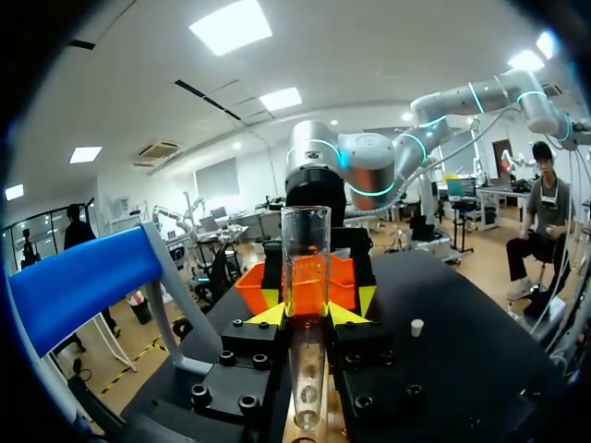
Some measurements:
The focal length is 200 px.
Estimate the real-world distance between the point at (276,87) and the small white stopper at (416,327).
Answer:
approximately 3.02 metres
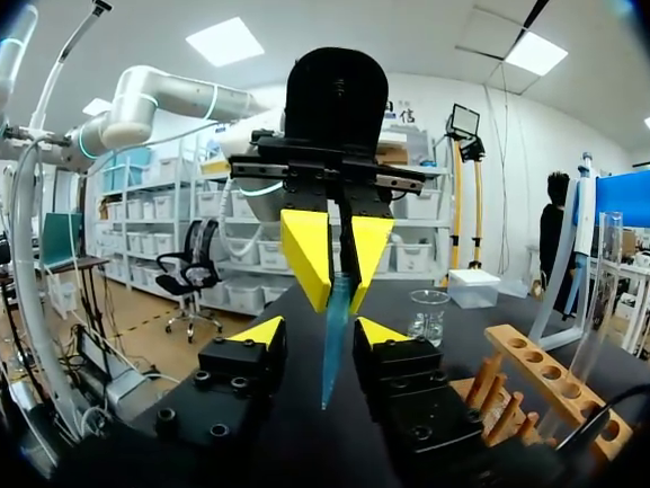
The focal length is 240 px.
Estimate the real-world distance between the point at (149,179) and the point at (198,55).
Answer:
approximately 1.57 metres
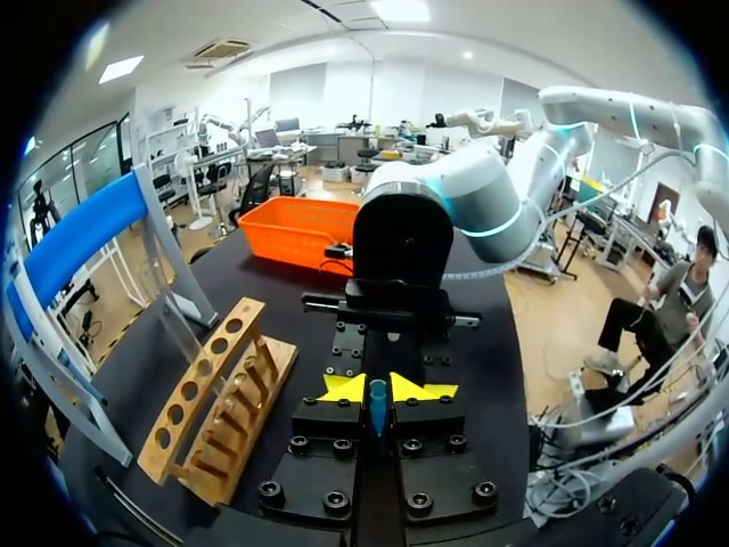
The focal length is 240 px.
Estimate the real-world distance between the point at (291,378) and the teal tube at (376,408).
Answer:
approximately 0.23 metres
